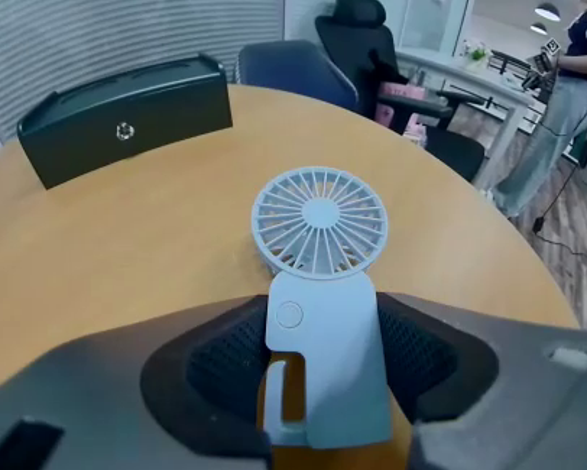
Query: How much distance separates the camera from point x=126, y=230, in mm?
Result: 188mm.
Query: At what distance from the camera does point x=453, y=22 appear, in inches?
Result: 52.1in.
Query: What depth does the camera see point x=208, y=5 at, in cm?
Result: 46.2cm.
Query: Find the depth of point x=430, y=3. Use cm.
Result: 96.5cm.
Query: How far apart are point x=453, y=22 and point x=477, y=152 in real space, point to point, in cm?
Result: 230.5cm.
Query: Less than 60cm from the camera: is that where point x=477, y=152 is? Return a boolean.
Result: False
